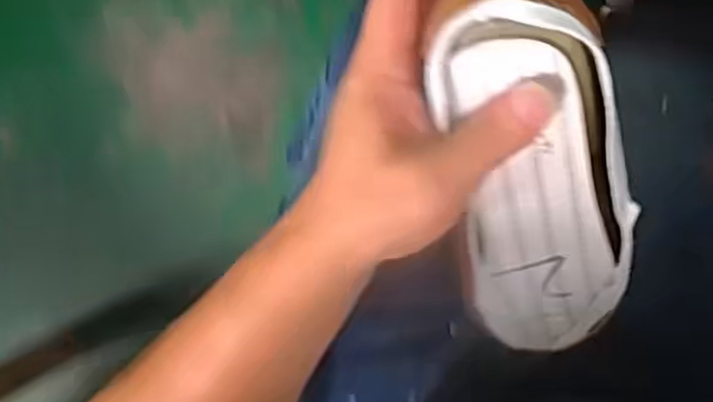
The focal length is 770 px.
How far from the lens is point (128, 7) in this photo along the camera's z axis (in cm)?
118.0

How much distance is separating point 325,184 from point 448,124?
0.194ft

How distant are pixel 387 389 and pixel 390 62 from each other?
26.6cm

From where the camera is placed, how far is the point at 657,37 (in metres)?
0.880

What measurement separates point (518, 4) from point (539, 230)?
0.380 feet

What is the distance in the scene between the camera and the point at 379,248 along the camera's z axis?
0.321 metres

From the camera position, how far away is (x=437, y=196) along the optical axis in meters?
0.303

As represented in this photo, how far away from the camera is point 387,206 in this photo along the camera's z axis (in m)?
0.310

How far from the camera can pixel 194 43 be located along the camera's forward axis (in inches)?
45.64

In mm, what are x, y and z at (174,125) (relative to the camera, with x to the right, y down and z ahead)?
(-245, -113, 1182)

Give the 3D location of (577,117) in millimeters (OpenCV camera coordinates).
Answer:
(92, -34, 307)

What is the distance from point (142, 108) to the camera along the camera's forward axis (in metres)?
1.194

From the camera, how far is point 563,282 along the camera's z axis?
377 millimetres

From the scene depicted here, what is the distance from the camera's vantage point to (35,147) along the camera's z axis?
1.244 metres

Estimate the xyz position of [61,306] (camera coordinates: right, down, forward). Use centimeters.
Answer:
(-40.2, 14.4, 124.8)
